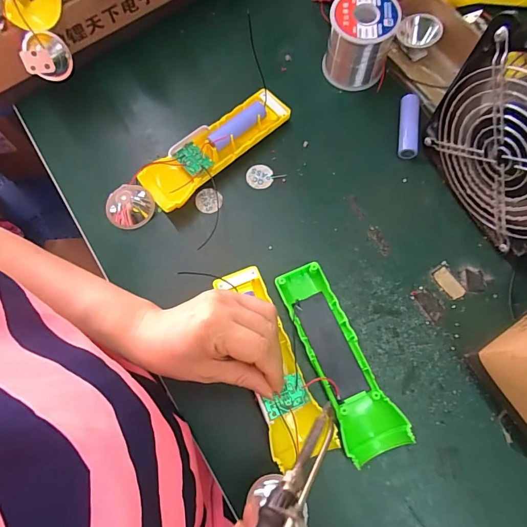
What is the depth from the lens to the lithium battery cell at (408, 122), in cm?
38.8
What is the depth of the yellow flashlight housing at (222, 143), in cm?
38.3
